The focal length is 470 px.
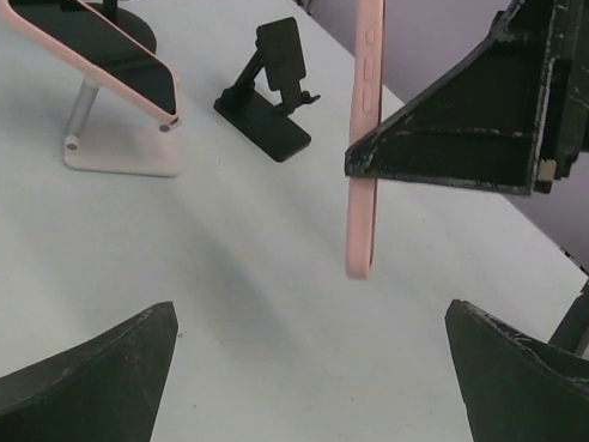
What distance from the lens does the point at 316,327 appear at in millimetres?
439

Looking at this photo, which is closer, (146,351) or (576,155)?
(146,351)

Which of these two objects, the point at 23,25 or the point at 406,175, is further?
the point at 23,25

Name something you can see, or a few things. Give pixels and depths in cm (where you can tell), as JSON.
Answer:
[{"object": "white stand", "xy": [120, 146], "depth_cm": 48.6}, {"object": "small black folding phone stand", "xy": [269, 92]}]

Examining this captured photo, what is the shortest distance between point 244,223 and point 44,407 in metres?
0.411

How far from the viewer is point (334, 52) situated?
77.6cm

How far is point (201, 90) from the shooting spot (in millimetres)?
595

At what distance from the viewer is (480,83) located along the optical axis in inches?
7.69

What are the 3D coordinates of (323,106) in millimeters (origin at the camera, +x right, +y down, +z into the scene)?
(42, -161, 669)

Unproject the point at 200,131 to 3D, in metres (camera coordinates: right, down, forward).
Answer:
(-0.108, -0.103, 0.550)

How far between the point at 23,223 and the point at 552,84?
1.319ft

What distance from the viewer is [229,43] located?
2.234ft

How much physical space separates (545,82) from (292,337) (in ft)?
1.009

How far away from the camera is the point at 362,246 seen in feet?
0.733

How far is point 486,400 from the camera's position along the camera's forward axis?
0.109 m

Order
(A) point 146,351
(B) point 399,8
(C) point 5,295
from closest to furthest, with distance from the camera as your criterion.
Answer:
(A) point 146,351, (C) point 5,295, (B) point 399,8

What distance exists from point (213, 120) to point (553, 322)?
48.5 centimetres

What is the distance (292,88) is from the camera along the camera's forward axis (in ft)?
1.776
